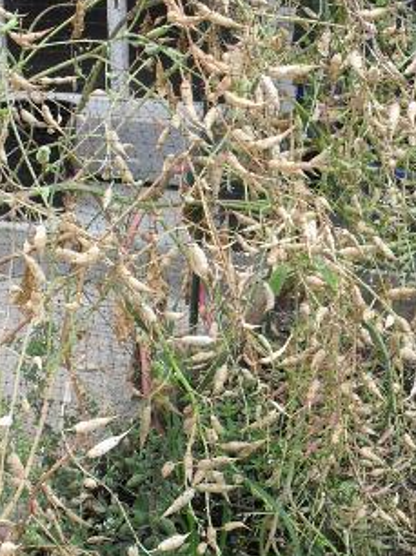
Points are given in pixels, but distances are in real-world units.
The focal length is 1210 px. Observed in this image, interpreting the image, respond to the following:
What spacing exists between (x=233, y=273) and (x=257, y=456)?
0.74 m

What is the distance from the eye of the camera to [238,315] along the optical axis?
5.83 feet

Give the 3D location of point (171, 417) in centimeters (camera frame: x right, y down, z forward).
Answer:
(-7, 27, 233)

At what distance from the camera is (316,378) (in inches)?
75.4

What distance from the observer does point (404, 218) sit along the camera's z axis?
90.8 inches

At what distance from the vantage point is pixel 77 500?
2200 millimetres

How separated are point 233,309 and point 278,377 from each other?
431 mm

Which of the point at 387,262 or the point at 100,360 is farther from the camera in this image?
the point at 100,360

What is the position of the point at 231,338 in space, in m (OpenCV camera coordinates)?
(0.04, 0.10, 1.92)

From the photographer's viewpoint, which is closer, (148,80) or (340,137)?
(340,137)

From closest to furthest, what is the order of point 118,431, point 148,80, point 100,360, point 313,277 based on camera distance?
point 313,277 → point 118,431 → point 100,360 → point 148,80

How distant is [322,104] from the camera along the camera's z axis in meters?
2.14

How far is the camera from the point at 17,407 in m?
2.30

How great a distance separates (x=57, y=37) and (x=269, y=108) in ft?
11.9

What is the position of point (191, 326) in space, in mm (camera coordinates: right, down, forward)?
(-33, 97, 2448)

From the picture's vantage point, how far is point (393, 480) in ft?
7.65

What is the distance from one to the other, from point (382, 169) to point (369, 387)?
41cm

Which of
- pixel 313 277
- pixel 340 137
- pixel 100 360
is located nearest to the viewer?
pixel 313 277

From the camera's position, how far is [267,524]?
2.16 m

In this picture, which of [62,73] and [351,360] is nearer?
[351,360]

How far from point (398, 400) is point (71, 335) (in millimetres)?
604

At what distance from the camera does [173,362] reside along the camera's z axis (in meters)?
1.70

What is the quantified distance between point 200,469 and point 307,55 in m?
0.84
